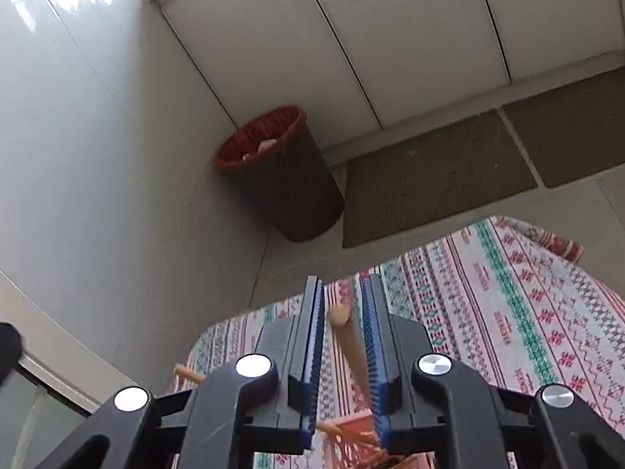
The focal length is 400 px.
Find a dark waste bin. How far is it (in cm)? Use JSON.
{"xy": [285, 180], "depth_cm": 96.6}
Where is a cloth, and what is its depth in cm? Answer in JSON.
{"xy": [501, 296], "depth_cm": 40.2}
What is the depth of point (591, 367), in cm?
29.4
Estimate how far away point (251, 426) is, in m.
0.064
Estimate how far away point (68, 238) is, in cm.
54.9
